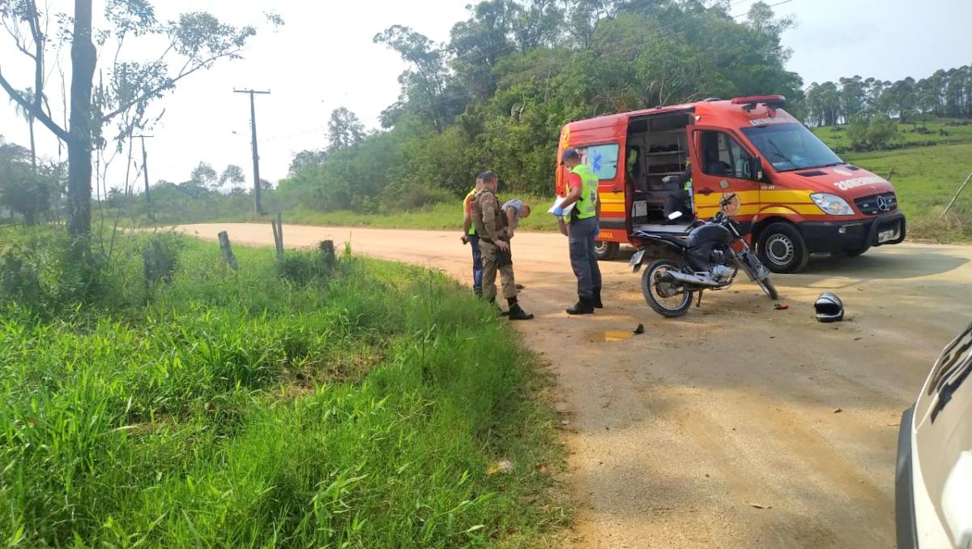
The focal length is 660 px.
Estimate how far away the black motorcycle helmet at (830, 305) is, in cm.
644.1
